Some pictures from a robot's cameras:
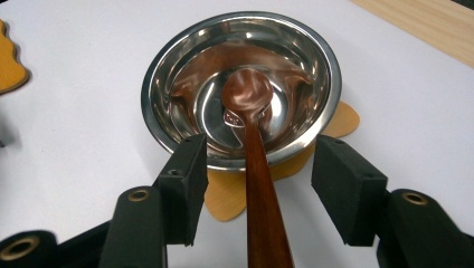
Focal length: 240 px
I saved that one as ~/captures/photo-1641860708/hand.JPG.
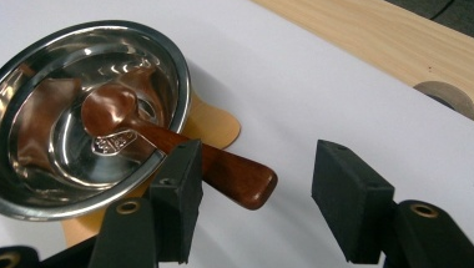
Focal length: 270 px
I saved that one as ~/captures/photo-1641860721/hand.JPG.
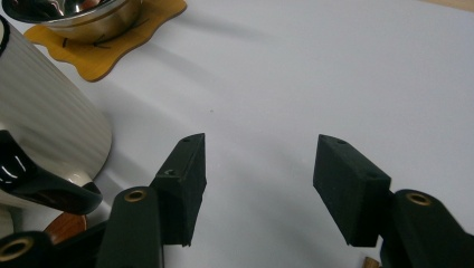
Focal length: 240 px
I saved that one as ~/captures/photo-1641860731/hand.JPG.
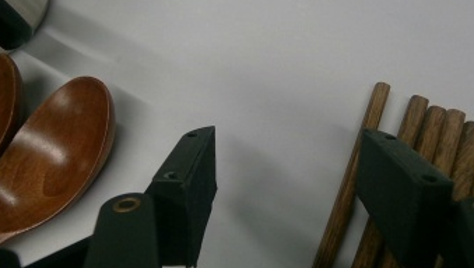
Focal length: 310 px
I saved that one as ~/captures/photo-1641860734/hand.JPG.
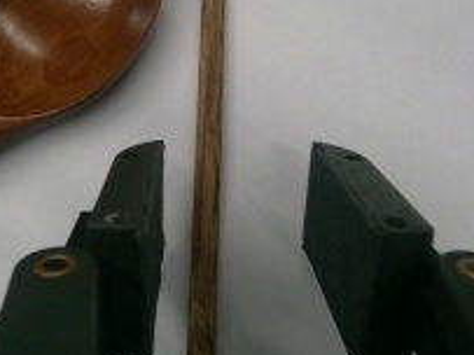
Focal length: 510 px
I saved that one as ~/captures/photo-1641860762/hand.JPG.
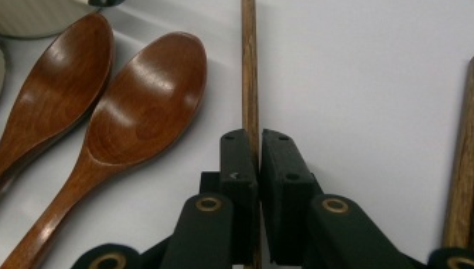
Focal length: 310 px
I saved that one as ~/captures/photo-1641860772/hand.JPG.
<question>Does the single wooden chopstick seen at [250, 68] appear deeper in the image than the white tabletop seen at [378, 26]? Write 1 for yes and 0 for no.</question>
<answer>0</answer>
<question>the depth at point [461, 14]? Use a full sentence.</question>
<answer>The estimated depth of point [461, 14] from the camera is 6.4 inches.</answer>
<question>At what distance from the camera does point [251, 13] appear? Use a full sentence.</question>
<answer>Seen from the camera, point [251, 13] lies at a depth of 5.6 inches.</answer>
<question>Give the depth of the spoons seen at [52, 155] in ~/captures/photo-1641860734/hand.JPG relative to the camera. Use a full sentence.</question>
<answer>Relative to the camera, the spoons seen at [52, 155] in ~/captures/photo-1641860734/hand.JPG sits at a depth of 5.2 inches.</answer>
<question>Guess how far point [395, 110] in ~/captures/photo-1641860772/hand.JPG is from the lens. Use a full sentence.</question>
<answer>The picture puts point [395, 110] in ~/captures/photo-1641860772/hand.JPG at a depth of 5.4 inches.</answer>
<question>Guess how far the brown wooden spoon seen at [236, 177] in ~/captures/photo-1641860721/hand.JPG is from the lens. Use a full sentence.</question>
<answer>The brown wooden spoon seen at [236, 177] in ~/captures/photo-1641860721/hand.JPG sits 3.8 inches from the camera.</answer>
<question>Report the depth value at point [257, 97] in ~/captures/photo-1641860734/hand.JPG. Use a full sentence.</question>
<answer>The picture puts point [257, 97] in ~/captures/photo-1641860734/hand.JPG at a depth of 5.3 inches.</answer>
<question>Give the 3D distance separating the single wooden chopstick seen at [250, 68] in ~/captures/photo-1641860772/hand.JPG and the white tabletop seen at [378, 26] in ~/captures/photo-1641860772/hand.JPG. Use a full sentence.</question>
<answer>The 3D distance between the single wooden chopstick seen at [250, 68] in ~/captures/photo-1641860772/hand.JPG and the white tabletop seen at [378, 26] in ~/captures/photo-1641860772/hand.JPG comes to 3.2 inches.</answer>
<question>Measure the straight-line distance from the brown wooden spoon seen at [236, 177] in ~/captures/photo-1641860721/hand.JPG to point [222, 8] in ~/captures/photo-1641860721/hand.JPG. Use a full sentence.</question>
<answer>From the brown wooden spoon seen at [236, 177] in ~/captures/photo-1641860721/hand.JPG to point [222, 8] in ~/captures/photo-1641860721/hand.JPG it is 8.4 inches.</answer>
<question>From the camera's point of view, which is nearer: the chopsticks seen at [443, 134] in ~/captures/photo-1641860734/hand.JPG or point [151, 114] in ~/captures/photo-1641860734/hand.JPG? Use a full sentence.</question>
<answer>Of the chopsticks seen at [443, 134] in ~/captures/photo-1641860734/hand.JPG and point [151, 114] in ~/captures/photo-1641860734/hand.JPG, the shallower in depth is the chopsticks seen at [443, 134] in ~/captures/photo-1641860734/hand.JPG.</answer>
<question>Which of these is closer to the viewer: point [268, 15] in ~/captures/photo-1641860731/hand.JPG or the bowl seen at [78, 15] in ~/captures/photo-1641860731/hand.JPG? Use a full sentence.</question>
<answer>Between point [268, 15] in ~/captures/photo-1641860731/hand.JPG and the bowl seen at [78, 15] in ~/captures/photo-1641860731/hand.JPG, the one that comes first in depth is the bowl seen at [78, 15] in ~/captures/photo-1641860731/hand.JPG.</answer>
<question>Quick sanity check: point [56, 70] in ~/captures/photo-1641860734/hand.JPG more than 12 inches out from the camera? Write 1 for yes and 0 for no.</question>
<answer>0</answer>
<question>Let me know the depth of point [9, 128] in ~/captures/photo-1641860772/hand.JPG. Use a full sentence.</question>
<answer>The estimated depth of point [9, 128] in ~/captures/photo-1641860772/hand.JPG from the camera is 4.9 inches.</answer>
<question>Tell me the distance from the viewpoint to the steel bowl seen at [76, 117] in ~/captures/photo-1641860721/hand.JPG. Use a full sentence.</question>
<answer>The steel bowl seen at [76, 117] in ~/captures/photo-1641860721/hand.JPG lies at roughly 8.0 inches from the camera.</answer>
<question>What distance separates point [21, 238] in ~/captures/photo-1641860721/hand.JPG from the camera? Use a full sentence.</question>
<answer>The distance between the lens and point [21, 238] in ~/captures/photo-1641860721/hand.JPG is 6.9 inches.</answer>
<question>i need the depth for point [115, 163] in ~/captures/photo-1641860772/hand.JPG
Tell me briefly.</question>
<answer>Point [115, 163] in ~/captures/photo-1641860772/hand.JPG is at a depth of 4.6 inches.</answer>
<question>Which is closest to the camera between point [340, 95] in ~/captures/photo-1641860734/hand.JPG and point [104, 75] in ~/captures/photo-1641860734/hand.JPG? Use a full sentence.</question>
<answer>When point [340, 95] in ~/captures/photo-1641860734/hand.JPG and point [104, 75] in ~/captures/photo-1641860734/hand.JPG are compared by distance to the camera, the closer is point [340, 95] in ~/captures/photo-1641860734/hand.JPG.</answer>
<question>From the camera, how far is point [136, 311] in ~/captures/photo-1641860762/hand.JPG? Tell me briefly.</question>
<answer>Measured from the camera, point [136, 311] in ~/captures/photo-1641860762/hand.JPG is 2.8 inches away.</answer>
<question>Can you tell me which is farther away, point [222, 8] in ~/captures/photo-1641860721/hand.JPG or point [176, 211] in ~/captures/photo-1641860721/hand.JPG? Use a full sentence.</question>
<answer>As for point [222, 8] in ~/captures/photo-1641860721/hand.JPG and point [176, 211] in ~/captures/photo-1641860721/hand.JPG, the farther away is point [222, 8] in ~/captures/photo-1641860721/hand.JPG.</answer>
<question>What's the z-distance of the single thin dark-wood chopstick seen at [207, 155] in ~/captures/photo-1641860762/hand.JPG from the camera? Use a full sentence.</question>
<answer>From where the picture was taken, the single thin dark-wood chopstick seen at [207, 155] in ~/captures/photo-1641860762/hand.JPG is about 4.9 inches away.</answer>
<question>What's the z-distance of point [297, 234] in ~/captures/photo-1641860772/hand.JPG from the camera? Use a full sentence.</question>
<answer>The estimated depth of point [297, 234] in ~/captures/photo-1641860772/hand.JPG from the camera is 3.0 inches.</answer>
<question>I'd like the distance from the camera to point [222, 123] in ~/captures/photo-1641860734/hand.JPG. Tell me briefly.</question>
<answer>The scene depth at point [222, 123] in ~/captures/photo-1641860734/hand.JPG is 5.2 inches.</answer>
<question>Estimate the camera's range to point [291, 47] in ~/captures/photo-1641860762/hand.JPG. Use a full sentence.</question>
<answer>The range from the camera to point [291, 47] in ~/captures/photo-1641860762/hand.JPG is 5.5 inches.</answer>
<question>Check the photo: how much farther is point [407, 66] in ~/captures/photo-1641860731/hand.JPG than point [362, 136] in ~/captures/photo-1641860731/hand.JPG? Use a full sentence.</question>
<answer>Along the viewing axis, point [407, 66] in ~/captures/photo-1641860731/hand.JPG lies beyond point [362, 136] in ~/captures/photo-1641860731/hand.JPG by 1.1 inches.</answer>
